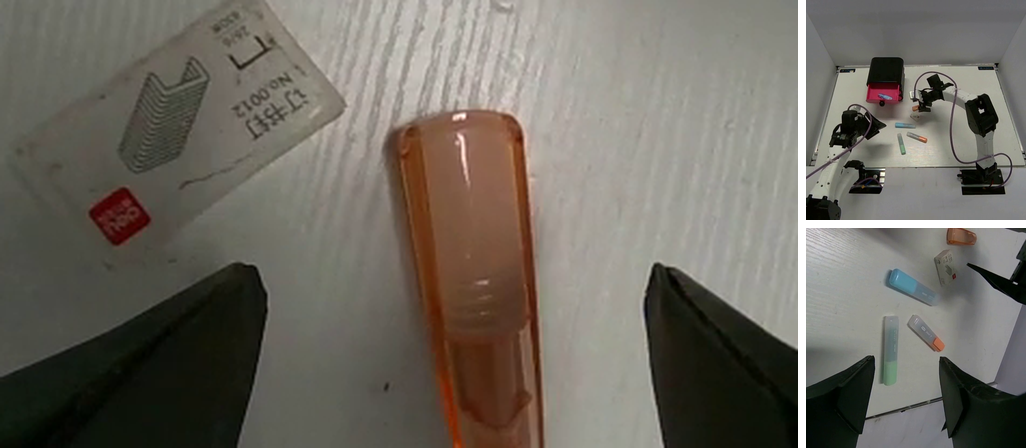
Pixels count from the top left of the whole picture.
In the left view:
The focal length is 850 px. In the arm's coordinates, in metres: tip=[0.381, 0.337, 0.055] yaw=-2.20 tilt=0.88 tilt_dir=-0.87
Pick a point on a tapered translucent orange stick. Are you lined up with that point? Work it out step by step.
Tapered translucent orange stick: at (476, 301)
Where the gripper would land, going straight down: (417, 265)
Error right in the image: about 0.012 m
Error up in the image: about -0.008 m
Image right, in the arm's axes = (cos(yaw), sin(yaw)) = (cos(-2.20), sin(-2.20)) = (-0.589, -0.808)
Image up, in the arm's axes = (-sin(yaw), cos(yaw)) = (0.808, -0.589)
Move = error right * image right + error up * image up = 0.012 * (-0.589, -0.808) + (-0.008) * (0.808, -0.589) = (-0.014, -0.005) m
Target = tip + move = (0.381, 0.337) + (-0.014, -0.005) = (0.367, 0.332) m
Length of the move = sqrt((-0.014)^2 + (-0.005)^2) = 0.015 m
Lined up (within 0.02 m)? 0.015 < 0.02, so yes
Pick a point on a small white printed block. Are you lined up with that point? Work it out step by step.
Small white printed block: at (173, 123)
Where the gripper would land, going straight down: (417, 265)
Error right in the image: about -0.048 m
Error up in the image: about 0.029 m
Image right, in the arm's axes = (cos(yaw), sin(yaw)) = (cos(-2.20), sin(-2.20)) = (-0.589, -0.808)
Image up, in the arm's axes = (-sin(yaw), cos(yaw)) = (0.808, -0.589)
Move = error right * image right + error up * image up = -0.048 * (-0.589, -0.808) + 0.029 * (0.808, -0.589) = (0.052, 0.022) m
Target = tip + move = (0.381, 0.337) + (0.052, 0.022) = (0.433, 0.359) m
Length of the move = sqrt(0.052^2 + 0.022^2) = 0.056 m
Lined up (within 0.02 m)? 0.056 >= 0.02, so no
